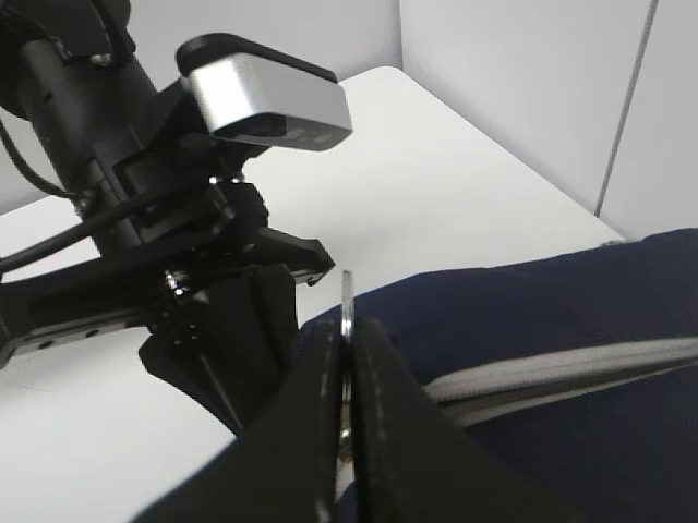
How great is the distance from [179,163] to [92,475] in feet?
1.057

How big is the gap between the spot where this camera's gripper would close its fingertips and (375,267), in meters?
0.409

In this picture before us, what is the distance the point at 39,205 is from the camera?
693mm

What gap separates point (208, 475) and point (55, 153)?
21.3 cm

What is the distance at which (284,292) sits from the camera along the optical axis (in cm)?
22.7

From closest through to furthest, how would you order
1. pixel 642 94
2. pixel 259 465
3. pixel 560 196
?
pixel 259 465
pixel 642 94
pixel 560 196

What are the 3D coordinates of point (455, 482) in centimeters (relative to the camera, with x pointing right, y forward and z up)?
(1.2, 6.2, -2.8)

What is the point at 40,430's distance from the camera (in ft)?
1.495

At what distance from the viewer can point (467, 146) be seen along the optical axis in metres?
0.650

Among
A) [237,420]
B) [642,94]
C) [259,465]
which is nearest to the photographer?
[259,465]

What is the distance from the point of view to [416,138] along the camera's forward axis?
67.8 centimetres

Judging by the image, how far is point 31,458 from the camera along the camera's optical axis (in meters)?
0.438

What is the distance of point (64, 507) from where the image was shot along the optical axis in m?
0.404

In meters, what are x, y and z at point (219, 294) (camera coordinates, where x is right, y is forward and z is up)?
(-0.051, 0.208, -0.021)

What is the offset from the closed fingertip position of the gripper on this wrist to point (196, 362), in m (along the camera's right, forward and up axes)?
(-0.061, 0.095, -0.023)

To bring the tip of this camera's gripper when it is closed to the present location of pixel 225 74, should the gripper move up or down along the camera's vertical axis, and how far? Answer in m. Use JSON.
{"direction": "up", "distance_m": 0.082}

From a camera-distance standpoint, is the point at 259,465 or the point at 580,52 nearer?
the point at 259,465

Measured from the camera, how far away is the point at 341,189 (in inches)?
24.74

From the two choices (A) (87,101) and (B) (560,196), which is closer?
(A) (87,101)

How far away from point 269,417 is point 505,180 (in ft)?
1.822

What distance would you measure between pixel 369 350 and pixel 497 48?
0.557 m

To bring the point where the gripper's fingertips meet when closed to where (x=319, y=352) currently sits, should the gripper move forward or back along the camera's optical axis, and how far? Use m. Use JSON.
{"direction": "back", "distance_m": 0.023}

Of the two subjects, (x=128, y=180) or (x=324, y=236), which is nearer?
(x=128, y=180)

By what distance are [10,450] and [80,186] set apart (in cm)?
33.9

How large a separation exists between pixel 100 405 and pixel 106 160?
32.4cm

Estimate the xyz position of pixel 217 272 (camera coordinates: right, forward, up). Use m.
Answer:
(-0.055, 0.221, -0.013)

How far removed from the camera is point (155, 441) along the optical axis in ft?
1.414
